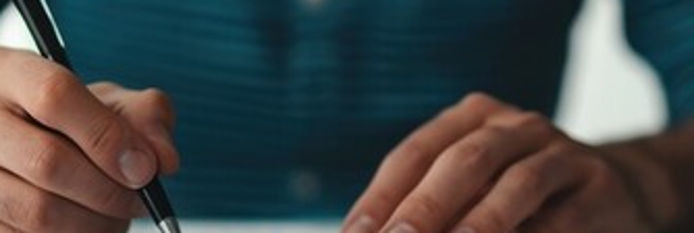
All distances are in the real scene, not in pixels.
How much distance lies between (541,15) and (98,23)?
32cm

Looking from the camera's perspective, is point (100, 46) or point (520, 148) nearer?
point (520, 148)

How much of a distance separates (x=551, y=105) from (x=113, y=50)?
0.33 meters

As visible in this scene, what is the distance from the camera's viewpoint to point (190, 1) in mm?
1134

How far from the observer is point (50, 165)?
650 mm

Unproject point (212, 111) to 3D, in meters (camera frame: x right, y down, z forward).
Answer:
(-0.09, 0.00, 1.15)

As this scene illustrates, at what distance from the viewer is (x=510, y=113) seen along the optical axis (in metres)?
0.77

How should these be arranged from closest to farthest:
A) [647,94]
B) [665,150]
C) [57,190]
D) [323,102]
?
[57,190] → [665,150] → [323,102] → [647,94]

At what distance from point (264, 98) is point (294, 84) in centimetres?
2

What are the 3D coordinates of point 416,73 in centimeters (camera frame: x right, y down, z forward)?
(5, -3, 116)

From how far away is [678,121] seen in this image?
1162 millimetres

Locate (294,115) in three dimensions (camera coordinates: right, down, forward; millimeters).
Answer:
(-37, -1, 1146)

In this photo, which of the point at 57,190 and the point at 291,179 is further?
the point at 291,179

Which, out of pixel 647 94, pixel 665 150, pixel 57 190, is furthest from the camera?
pixel 647 94

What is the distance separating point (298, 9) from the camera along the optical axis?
114 centimetres

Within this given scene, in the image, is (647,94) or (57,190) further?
(647,94)

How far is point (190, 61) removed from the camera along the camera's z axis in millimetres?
1143

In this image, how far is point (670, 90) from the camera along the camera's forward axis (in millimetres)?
1196

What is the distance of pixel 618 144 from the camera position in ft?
2.83

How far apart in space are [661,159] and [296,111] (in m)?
0.32

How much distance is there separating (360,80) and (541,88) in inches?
6.0

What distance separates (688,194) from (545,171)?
0.72 feet

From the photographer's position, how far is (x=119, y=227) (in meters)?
0.70
